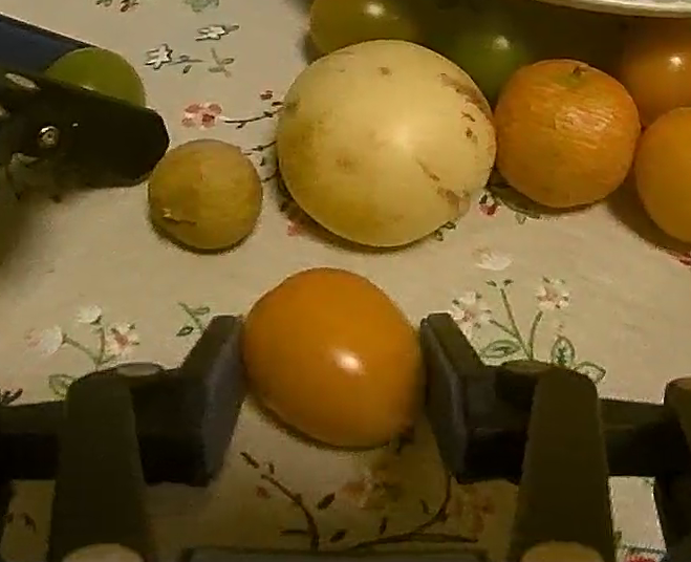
Do you think the spot at 245,67 or the spot at 597,467 is closer to the camera?
The spot at 597,467
How far into the scene is the spot at 390,350, counting from the camera (centimeters)?
Approx. 13.6 cm
what is the distance from camera to the spot at 304,11 minus the distance to the spot at 314,249
In centimeters, please.
Approx. 4.9 cm
What is the distance between the camera and the spot at 509,22 (centimeters)?
Approx. 19.9 cm
please estimate depth for the spot at 612,236
In centimeters, please.
Approx. 18.9 cm
Can you measure the spot at 597,467 to the spot at 245,67 (centimeters)?
Approx. 17.5 cm
